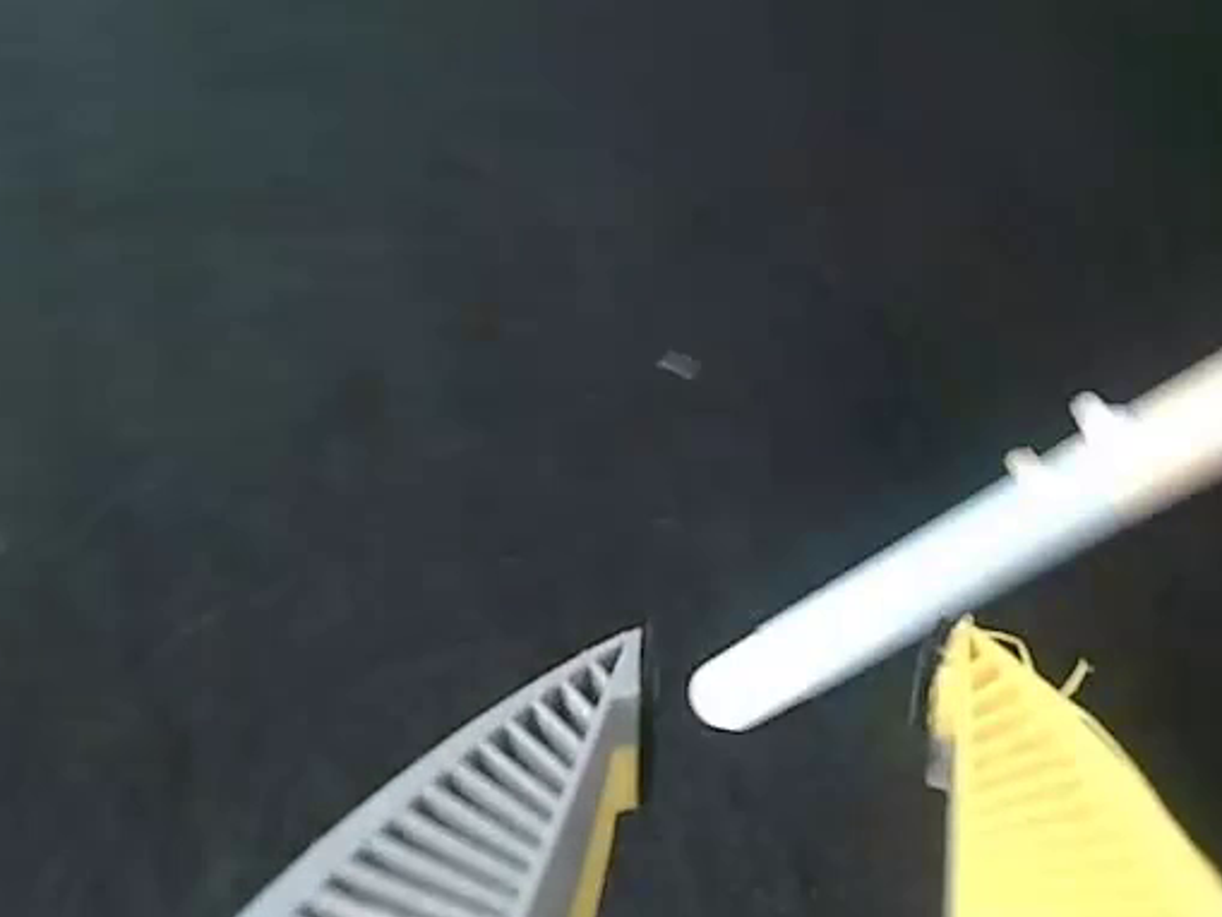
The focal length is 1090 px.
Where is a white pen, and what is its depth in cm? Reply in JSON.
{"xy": [1115, 469], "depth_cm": 17.7}
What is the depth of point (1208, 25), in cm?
18.6
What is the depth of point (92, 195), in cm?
22.0
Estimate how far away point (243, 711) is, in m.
0.199
